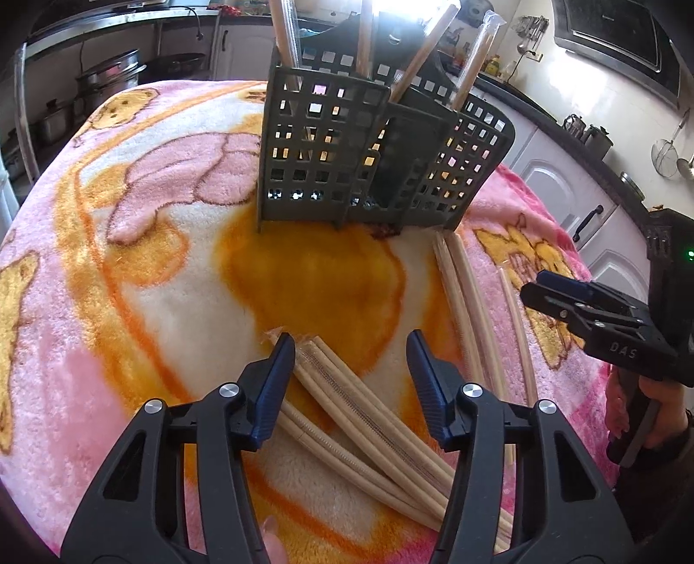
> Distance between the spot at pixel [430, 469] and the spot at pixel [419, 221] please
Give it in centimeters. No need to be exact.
18 centimeters.
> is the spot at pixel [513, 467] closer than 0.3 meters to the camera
Yes.
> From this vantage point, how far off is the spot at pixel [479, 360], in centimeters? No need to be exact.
15 centimeters.
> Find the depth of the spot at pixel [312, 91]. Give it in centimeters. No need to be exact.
11 centimeters.
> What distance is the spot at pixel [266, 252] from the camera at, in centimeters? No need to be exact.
16 centimeters.
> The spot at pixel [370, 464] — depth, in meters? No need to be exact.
0.10 meters.
